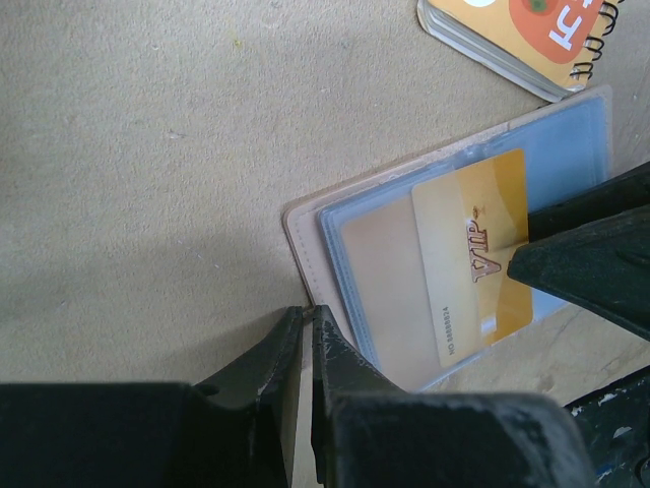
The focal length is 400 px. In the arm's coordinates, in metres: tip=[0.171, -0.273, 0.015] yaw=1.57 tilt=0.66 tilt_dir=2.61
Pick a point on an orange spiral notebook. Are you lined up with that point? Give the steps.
Orange spiral notebook: at (544, 45)
Where the gripper would land, going straight down: (303, 308)
Gap right in the image: about 0.092 m
Gap up in the image: about 0.098 m
Image right, in the arm's axes = (cos(yaw), sin(yaw)) = (cos(1.57), sin(1.57)) = (0.001, 1.000)
Image up, in the arm's axes = (-sin(yaw), cos(yaw)) = (-1.000, 0.001)
Move = gap right * image right + gap up * image up = 0.092 * (0.001, 1.000) + 0.098 * (-1.000, 0.001) = (-0.098, 0.092) m
Goal = tip + move = (0.171, -0.273) + (-0.098, 0.092) = (0.073, -0.181) m
Distance to move = sqrt((-0.098)^2 + 0.092^2) = 0.134 m
Lined up (within 0.02 m)? 0.134 >= 0.02, so no
